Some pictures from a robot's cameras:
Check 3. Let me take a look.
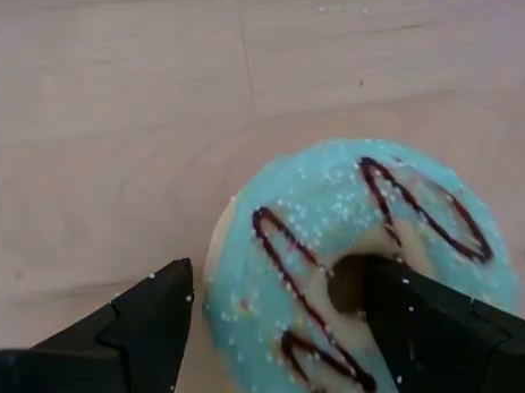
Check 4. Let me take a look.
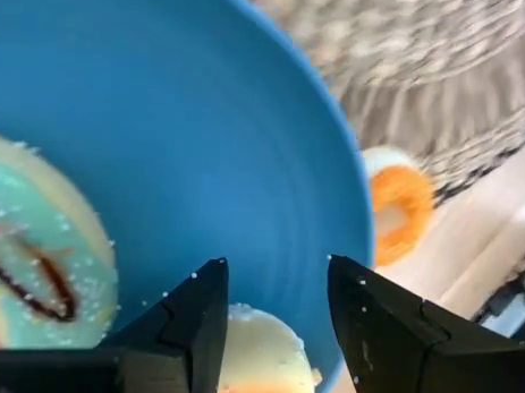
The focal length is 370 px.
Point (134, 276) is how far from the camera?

11.7cm.

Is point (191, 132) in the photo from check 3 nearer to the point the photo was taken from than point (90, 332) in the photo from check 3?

No.

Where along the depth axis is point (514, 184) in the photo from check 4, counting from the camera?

21.7cm.

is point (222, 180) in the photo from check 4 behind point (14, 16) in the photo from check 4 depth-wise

Yes.

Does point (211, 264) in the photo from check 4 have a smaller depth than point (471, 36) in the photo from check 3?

Yes.

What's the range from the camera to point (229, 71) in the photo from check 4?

10.3cm.

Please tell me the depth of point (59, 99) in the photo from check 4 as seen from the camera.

9.4cm.

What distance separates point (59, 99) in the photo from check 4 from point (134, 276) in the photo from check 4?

5.8cm.

